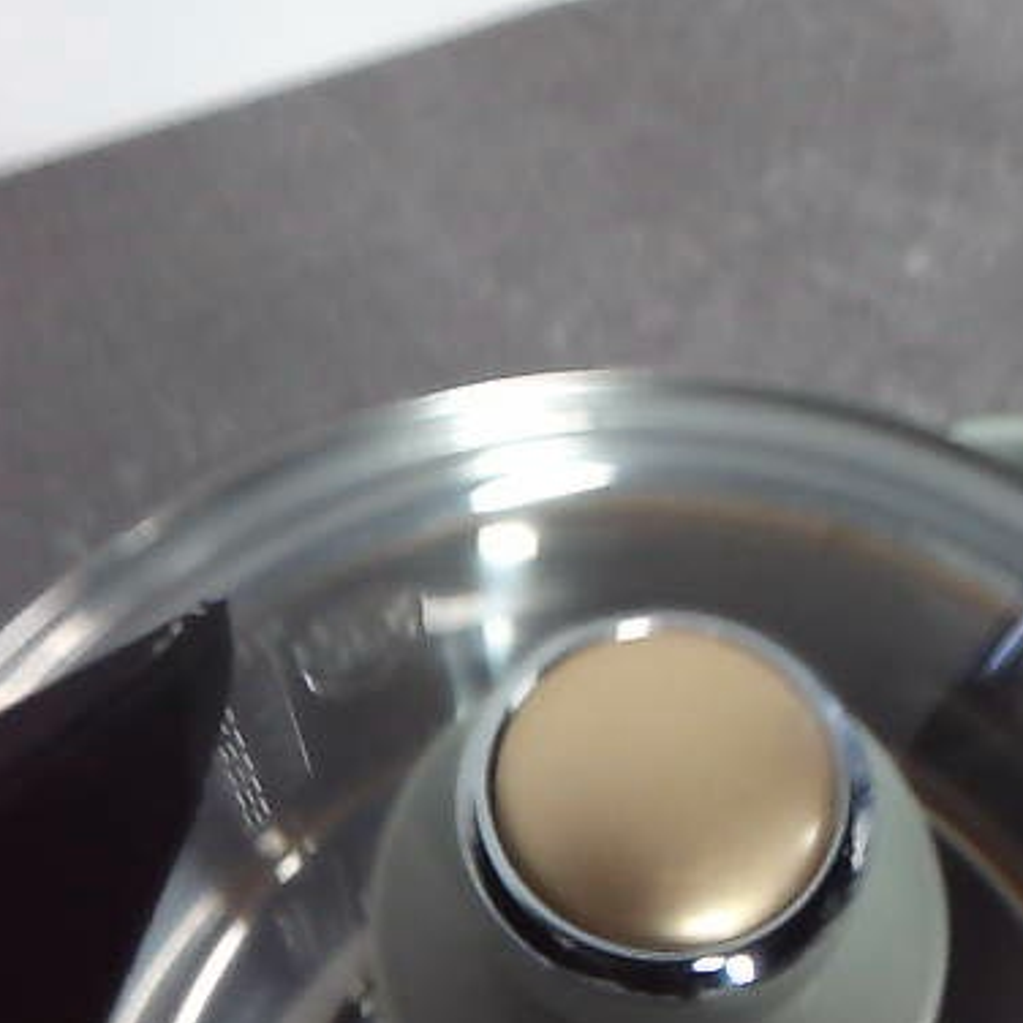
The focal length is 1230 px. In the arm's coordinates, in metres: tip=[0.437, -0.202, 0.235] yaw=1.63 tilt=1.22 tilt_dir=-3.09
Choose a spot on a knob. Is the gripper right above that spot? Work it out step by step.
Knob: pixel (673, 809)
Where the gripper would land: (662, 803)
Error right in the image ~ 0.001 m
Error up in the image ~ -0.001 m
Image right, in the arm's axes = (cos(yaw), sin(yaw)) = (cos(1.63), sin(1.63)) = (-0.059, 0.998)
Image up, in the arm's axes = (-sin(yaw), cos(yaw)) = (-0.998, -0.059)
Move = error right * image right + error up * image up = 0.001 * (-0.059, 0.998) + (-0.001) * (-0.998, -0.059) = (0.001, 0.001) m
New position = tip + move = (0.437, -0.202) + (0.001, 0.001) = (0.438, -0.201) m
Length of the move = sqrt(0.001**2 + 0.001**2) = 0.001 m
Lined up (within 0.02 m)? 0.001 < 0.02, so yes
